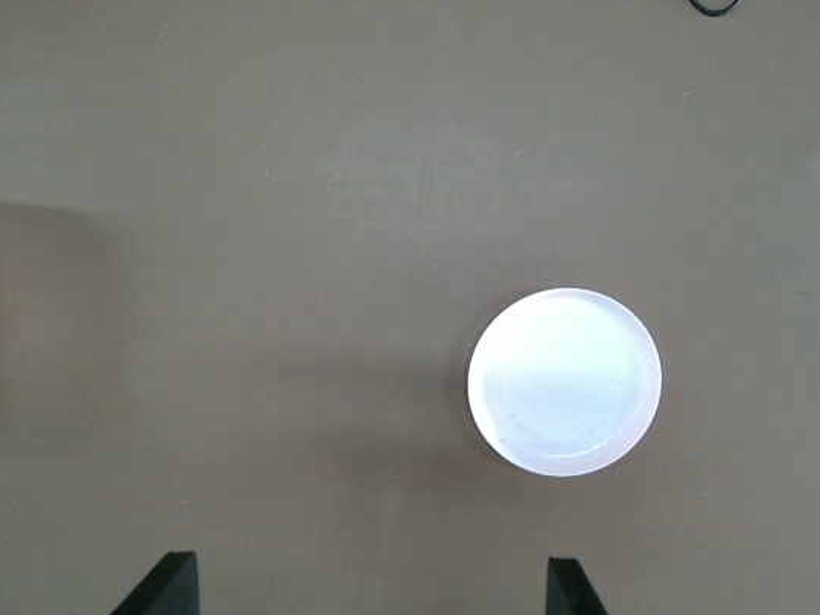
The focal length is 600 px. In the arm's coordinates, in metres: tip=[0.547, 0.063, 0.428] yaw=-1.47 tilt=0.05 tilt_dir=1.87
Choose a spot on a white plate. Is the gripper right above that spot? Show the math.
White plate: pixel (564, 374)
Spot straight below the gripper: (424, 360)
Gap right in the image ≈ 0.136 m
Gap up in the image ≈ -0.015 m
Image right, in the arm's axes = (cos(yaw), sin(yaw)) = (cos(-1.47), sin(-1.47)) = (0.101, -0.995)
Image up, in the arm's axes = (-sin(yaw), cos(yaw)) = (0.995, 0.101)
Move = gap right · image right + gap up · image up = 0.136 · (0.101, -0.995) + (-0.015) · (0.995, 0.101) = (-0.001, -0.137) m
Target = tip + move = (0.547, 0.063) + (-0.001, -0.137) = (0.546, -0.074) m
Length of the move = √((-0.001)² + (-0.137)²) = 0.137 m
Lined up (within 0.02 m)? 0.137 ≥ 0.02, so no
